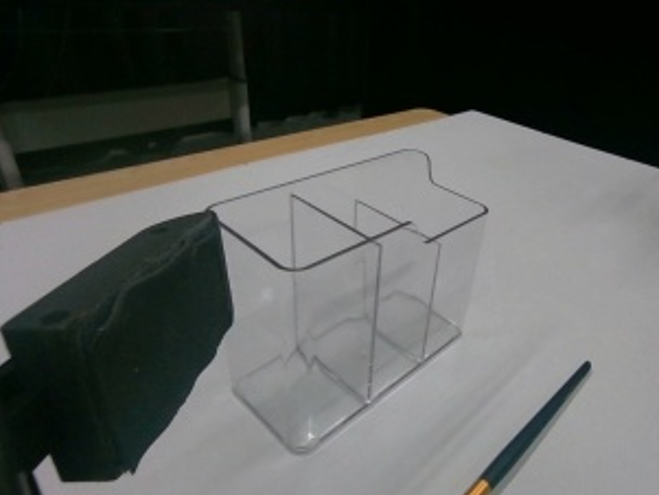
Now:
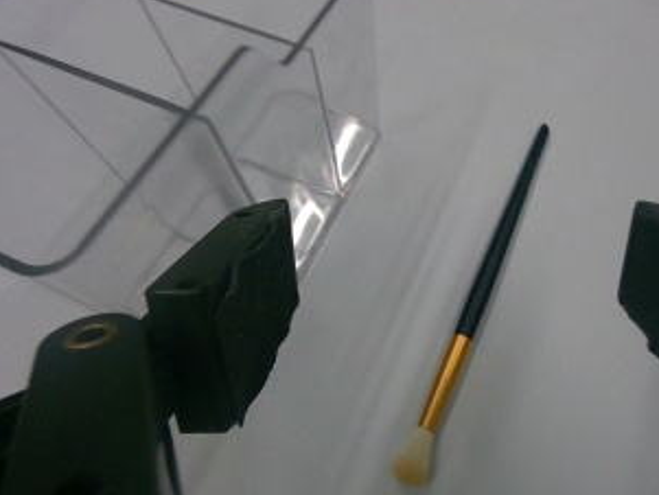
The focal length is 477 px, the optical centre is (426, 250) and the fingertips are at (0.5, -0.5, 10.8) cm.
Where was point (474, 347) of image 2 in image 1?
out of view
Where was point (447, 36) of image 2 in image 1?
[528, 291]
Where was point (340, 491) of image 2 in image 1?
out of view
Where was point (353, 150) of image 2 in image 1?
[439, 337]
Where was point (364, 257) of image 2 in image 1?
[423, 407]
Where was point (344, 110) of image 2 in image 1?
[442, 312]
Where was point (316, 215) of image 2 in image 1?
[398, 369]
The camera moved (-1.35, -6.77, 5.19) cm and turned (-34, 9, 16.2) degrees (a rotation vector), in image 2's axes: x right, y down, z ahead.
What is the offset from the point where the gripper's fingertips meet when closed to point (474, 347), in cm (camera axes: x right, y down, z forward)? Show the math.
In image 1: out of view, so can't triangulate
Depth by eye: about 17.9 cm
Right of the camera = (x - centre x) * depth / focal length = (474 - 426) * 17.9 / 477 = 1.8 cm
Down from the camera = (y - centre y) * depth / focal length = (347 - 250) * 17.9 / 477 = 3.6 cm
From the fingertips = (right, down, depth) - fingertips = (1.8, 3.6, 17.9) - (0.5, -0.5, 10.8) = (1.3, 4.1, 7.1) cm
If I closed now, would that point be between the fingertips? no
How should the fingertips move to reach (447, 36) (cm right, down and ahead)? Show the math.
In image 1: (528, 291)
Lens distortion: small
With the camera's turn undone = (528, 291) rotated by (34, -9, -16.2) degrees = (424, -34)
Shift in y = -34 - 36 = -70 px
Pixels from centre = -34 - 250 = -284 px
Depth = (focal length * move down - pixels from centre * move ahead) / shift = (477 * (-6.77) - (-284) * 5.19) / (-70) = (-3229.29 - (-1473.96)) / (-70) = -1755.33 / (-70) = 25.1 cm
Right of the camera = (x - centre x) * depth / focal length = (447 - 426) * 25.1 / 477 = 1.1 cm
Down from the camera = (y - centre y) * depth / focal length = (36 - 250) * 25.1 / 477 = -11.3 cm
From the fingertips = (right, down, depth) - fingertips = (1.1, -11.3, 25.1) - (0.5, -0.5, 10.8) = (0.6, -10.8, 14.3) cm
If I closed now, would that point be between the fingertips? no
